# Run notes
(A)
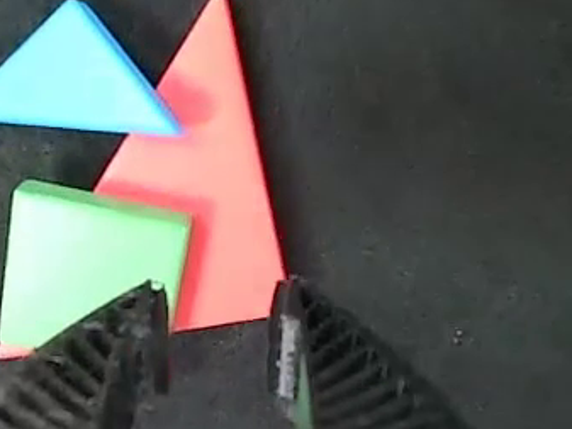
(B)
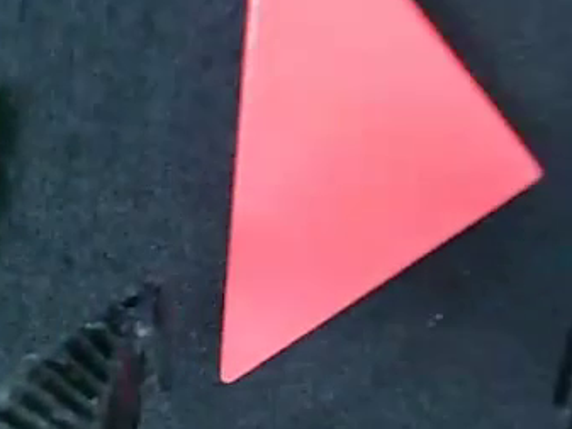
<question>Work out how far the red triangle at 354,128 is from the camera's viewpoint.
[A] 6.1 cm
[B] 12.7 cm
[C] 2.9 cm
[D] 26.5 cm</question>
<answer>B</answer>
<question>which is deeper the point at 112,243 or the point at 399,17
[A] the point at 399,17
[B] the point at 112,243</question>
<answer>B</answer>
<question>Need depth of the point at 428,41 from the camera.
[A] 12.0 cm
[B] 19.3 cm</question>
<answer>A</answer>
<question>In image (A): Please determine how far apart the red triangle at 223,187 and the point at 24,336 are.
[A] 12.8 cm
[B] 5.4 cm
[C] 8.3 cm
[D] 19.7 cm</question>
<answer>B</answer>
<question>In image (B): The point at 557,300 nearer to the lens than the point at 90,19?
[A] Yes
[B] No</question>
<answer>B</answer>
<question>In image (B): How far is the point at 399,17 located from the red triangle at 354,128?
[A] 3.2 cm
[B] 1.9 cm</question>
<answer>B</answer>
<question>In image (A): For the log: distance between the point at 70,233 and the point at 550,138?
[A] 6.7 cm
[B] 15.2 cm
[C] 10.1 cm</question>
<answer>C</answer>
